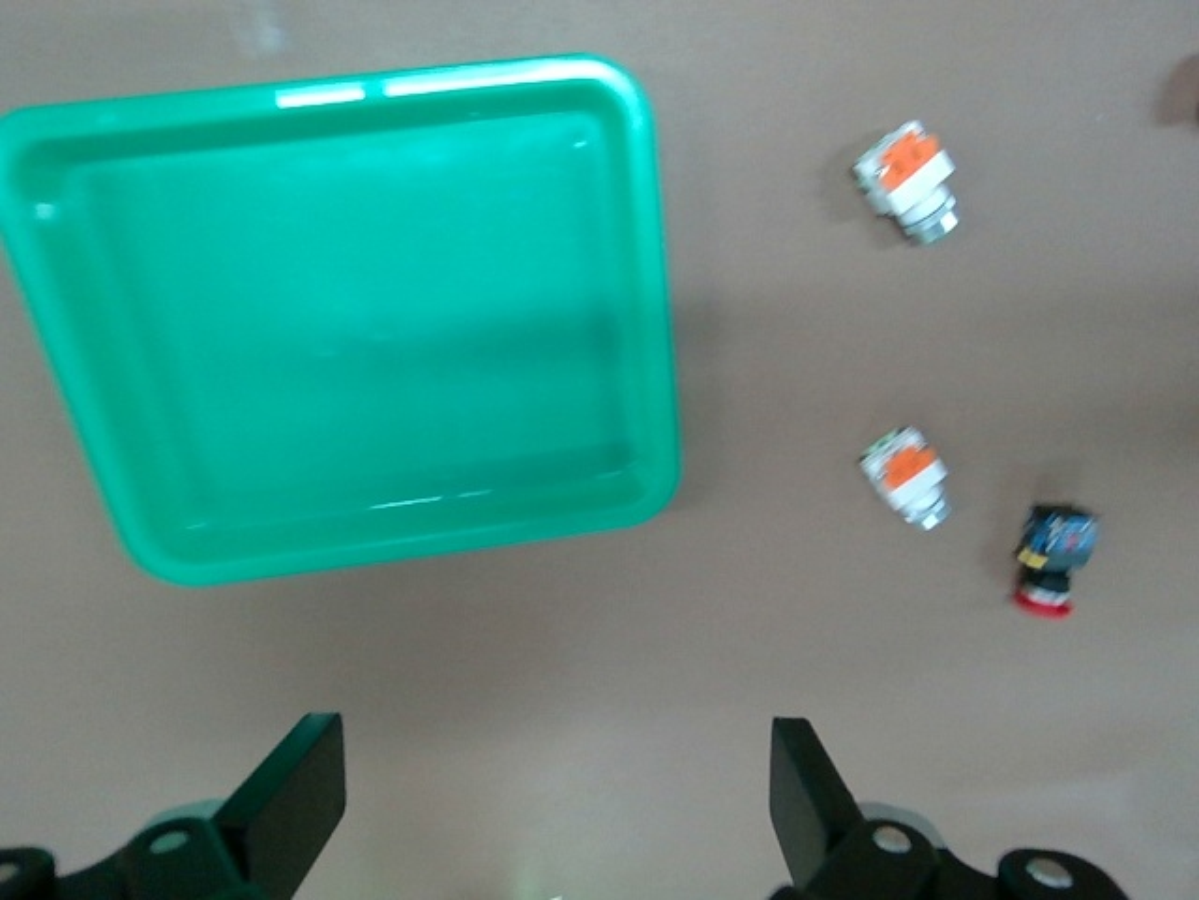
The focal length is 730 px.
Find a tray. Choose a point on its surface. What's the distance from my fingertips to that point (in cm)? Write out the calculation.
Where the fingertips would meet: at (559, 733), depth ≈ 16.4 cm
Tray: at (647, 282), depth ≈ 39.9 cm
Forward = object depth - fingertip depth = 39.9 - 16.4 = 23.5 cm
Right of the fingertips ≈ 3.3 cm
Down from the fingertips ≈ -15.9 cm
Distance = sqrt(forward^2 + right^2 + down^2) = sqrt(23.5^2 + 3.3^2 + (-15.9)^2) = 28.6 cm
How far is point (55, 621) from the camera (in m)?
0.464
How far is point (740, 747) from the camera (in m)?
0.560
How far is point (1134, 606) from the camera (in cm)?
55.2
